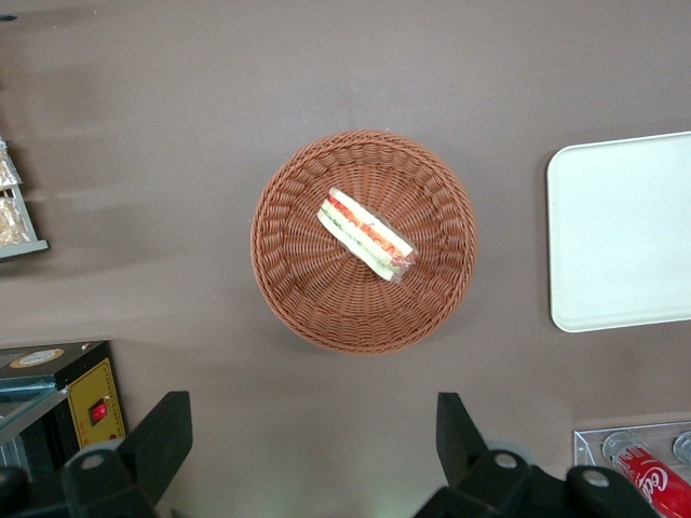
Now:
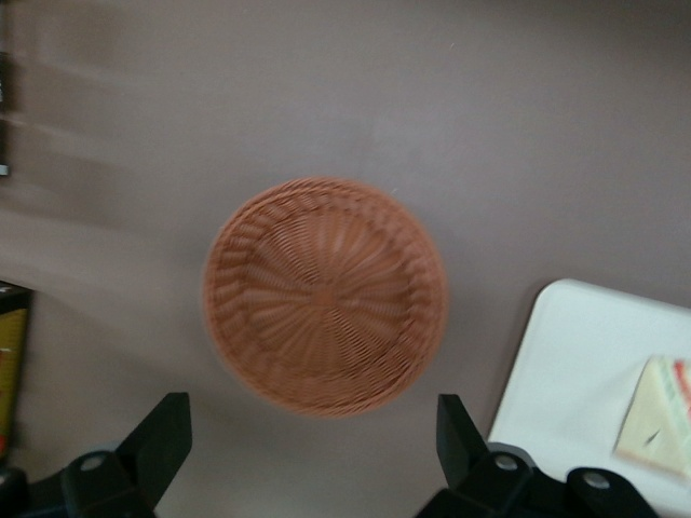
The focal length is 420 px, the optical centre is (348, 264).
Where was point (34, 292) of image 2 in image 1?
[109, 342]
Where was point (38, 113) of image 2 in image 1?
[54, 183]
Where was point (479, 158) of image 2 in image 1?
[451, 70]
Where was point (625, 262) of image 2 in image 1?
[614, 113]
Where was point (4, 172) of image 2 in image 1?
[44, 246]
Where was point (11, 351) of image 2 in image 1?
[110, 397]
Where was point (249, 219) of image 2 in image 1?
[274, 200]
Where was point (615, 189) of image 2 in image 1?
[582, 50]
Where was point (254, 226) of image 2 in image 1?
[279, 205]
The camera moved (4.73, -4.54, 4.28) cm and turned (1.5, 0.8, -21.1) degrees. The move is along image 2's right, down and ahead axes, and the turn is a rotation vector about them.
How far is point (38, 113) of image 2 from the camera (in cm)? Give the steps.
Match in image 1: (54, 183)
Lens distortion: small
Without the rotation = (54, 183) rotated by (-1.5, -0.8, 21.1) degrees = (95, 92)
Shift in x = 95 - 38 = 57 px
Pixels from centre = 95 - 348 = -253 px
Depth = (focal length · move right - pixels from centre · move ahead) / shift = (420 · 4.73 - (-253) · 4.28) / 57 = (1986.6 - (-1082.84)) / 57 = 3069.44 / 57 = 53.8 cm
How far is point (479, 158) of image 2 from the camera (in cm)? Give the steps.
Match in image 1: (451, 70)
Lens distortion: small
Without the rotation = (451, 70) rotated by (-1.5, -0.8, 21.1) degrees = (504, 132)
Shift in y = 132 - 158 = -26 px
Pixels from centre = 132 - 264 = -132 px
Depth = (focal length · move down - pixels from centre · move ahead) / shift = (420 · (-4.54) - (-132) · 4.28) / (-26) = (-1906.8 - (-564.96)) / (-26) = -1341.84 / (-26) = 51.6 cm
